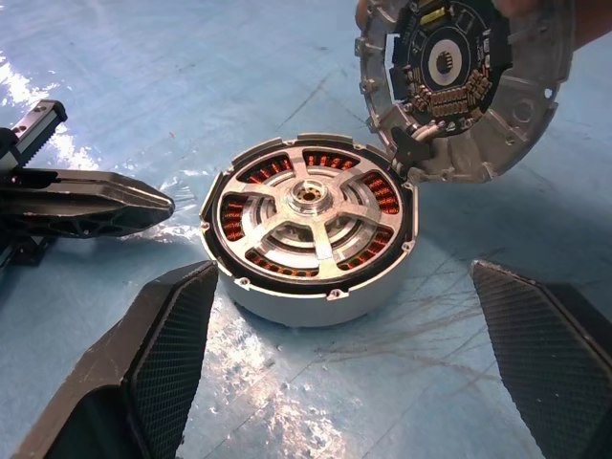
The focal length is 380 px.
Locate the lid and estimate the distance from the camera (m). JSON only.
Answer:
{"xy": [467, 91], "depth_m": 0.144}

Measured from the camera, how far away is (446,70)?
15.1cm

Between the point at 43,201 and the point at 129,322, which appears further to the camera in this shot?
the point at 43,201

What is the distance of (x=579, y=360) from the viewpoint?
0.213 ft

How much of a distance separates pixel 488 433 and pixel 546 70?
125mm

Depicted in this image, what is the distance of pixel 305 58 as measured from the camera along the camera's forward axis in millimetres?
314

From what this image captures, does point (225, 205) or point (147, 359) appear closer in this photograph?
point (147, 359)

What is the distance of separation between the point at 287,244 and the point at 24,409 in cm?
12.8

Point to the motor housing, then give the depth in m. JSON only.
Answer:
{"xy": [311, 234], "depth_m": 0.162}

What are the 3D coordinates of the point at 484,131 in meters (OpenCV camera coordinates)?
(0.068, -0.038, 0.140)

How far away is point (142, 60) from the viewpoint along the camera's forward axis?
1.107 feet

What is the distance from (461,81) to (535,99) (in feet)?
0.107

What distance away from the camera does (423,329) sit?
0.162 m

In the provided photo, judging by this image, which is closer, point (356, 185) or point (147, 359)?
point (147, 359)

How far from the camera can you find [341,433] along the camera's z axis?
0.140 metres

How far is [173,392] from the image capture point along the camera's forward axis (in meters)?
0.072

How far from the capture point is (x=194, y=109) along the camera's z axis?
27.9 cm

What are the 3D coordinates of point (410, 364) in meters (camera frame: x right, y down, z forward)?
(0.044, 0.054, 0.153)

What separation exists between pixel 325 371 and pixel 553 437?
9.3 cm
